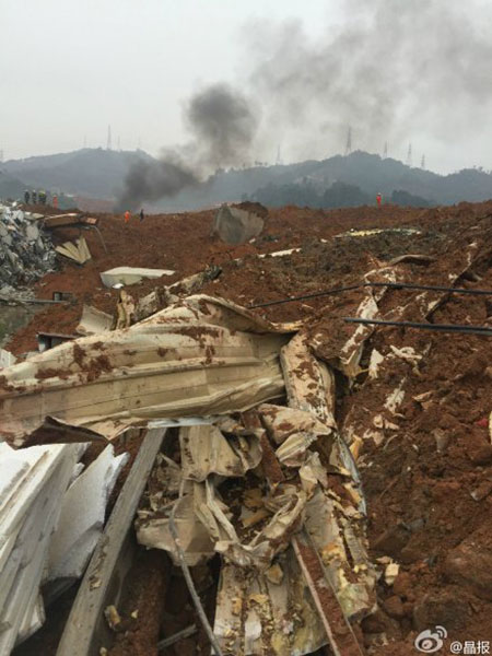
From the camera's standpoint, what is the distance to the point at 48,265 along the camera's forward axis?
546 inches

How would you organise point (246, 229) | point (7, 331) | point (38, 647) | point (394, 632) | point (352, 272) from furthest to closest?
point (246, 229)
point (7, 331)
point (352, 272)
point (38, 647)
point (394, 632)

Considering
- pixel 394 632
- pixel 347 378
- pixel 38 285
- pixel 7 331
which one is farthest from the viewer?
pixel 38 285

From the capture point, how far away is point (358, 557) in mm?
2496

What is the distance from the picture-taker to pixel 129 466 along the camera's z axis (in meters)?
3.99

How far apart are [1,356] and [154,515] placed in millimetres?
4224

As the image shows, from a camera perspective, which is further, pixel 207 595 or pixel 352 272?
pixel 352 272

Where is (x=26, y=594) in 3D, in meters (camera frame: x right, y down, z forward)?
(-1.13, 1.38, 2.49)

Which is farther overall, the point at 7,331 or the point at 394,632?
the point at 7,331

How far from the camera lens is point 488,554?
218 cm

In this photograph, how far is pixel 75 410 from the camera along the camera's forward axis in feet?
7.65

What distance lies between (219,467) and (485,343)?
2.41 m

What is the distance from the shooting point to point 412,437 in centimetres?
309

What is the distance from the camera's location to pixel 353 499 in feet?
9.22

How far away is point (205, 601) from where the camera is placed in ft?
9.19

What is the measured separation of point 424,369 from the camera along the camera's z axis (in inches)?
149

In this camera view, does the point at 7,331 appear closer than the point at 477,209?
Yes

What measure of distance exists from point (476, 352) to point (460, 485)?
134cm

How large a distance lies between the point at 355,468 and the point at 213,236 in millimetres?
12975

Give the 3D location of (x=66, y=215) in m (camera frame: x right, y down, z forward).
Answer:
(-5.73, -3.57, 15.35)

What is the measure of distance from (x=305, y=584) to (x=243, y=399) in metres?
1.12

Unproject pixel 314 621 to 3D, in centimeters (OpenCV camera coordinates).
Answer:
(32, 136, 224)

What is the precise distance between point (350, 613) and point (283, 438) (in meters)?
0.96
